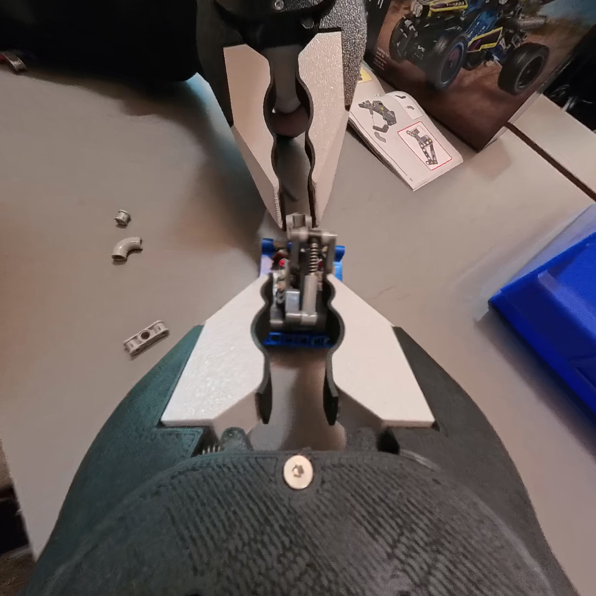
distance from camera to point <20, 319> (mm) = 141
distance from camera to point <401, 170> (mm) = 262
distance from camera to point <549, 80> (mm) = 254
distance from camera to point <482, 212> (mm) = 264
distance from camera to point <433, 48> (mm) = 282
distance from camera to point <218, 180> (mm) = 211
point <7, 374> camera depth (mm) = 130
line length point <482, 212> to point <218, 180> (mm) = 268
